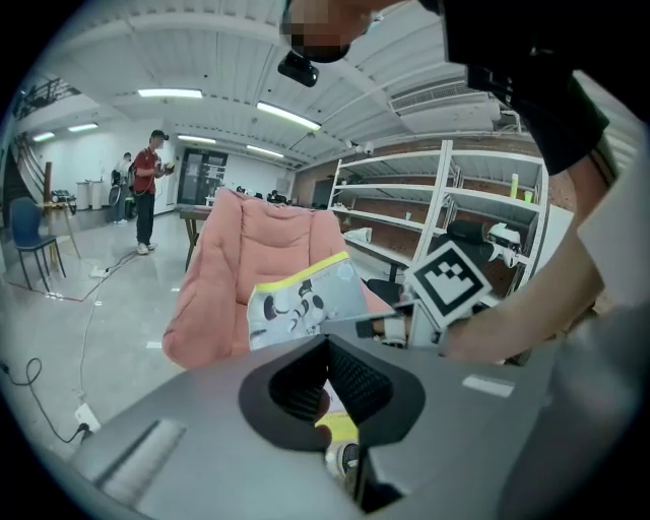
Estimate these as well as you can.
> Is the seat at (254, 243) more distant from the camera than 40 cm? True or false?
True.
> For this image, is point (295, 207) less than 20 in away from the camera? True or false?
False.
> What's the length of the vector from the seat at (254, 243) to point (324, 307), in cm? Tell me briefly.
The seat at (254, 243) and point (324, 307) sit about 58.7 cm from each other.
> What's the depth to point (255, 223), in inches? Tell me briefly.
The range from the camera to point (255, 223) is 26.6 in.
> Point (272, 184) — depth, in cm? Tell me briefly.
Point (272, 184) has a depth from the camera of 568.6 cm.
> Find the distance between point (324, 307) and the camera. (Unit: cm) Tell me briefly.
The z-distance from the camera to point (324, 307) is 20.8 cm.
